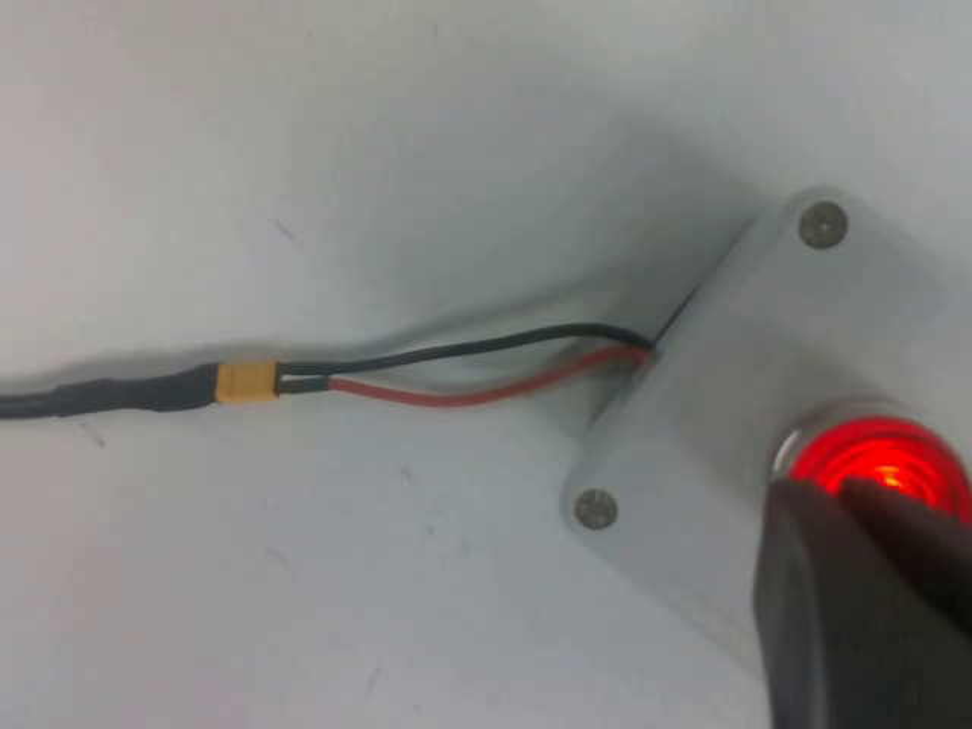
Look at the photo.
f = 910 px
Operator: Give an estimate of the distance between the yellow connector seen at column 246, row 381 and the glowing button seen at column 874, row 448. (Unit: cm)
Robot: About 15.0 centimetres
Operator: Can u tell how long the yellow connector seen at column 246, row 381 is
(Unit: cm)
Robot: About 1.5 centimetres
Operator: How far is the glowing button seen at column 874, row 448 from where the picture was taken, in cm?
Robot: About 13.3 centimetres
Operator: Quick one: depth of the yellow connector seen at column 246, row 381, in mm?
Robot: About 230 millimetres
